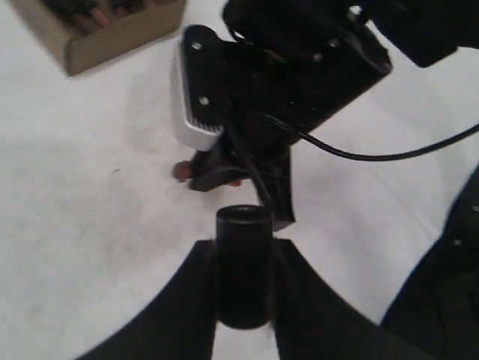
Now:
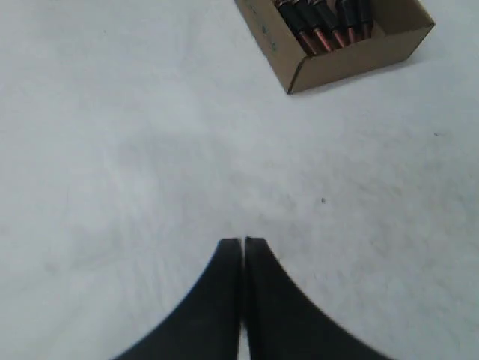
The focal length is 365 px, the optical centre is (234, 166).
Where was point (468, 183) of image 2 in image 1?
hidden
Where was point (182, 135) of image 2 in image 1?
out of view
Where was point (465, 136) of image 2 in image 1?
hidden
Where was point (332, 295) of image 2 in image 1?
[160, 222]
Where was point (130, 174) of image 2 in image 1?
out of view
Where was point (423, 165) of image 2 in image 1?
hidden
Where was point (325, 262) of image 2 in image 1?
[150, 196]
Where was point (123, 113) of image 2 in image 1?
out of view
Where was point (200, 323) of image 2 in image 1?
on the gripper
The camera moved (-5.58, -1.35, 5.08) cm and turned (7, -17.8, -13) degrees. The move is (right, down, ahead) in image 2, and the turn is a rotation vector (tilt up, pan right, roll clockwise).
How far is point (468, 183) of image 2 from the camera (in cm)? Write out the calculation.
Match in image 1: hidden, so can't triangulate
Depth ≈ 36.4 cm
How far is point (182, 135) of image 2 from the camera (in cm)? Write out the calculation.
Match in image 1: out of view, so can't triangulate
Depth ≈ 34.3 cm
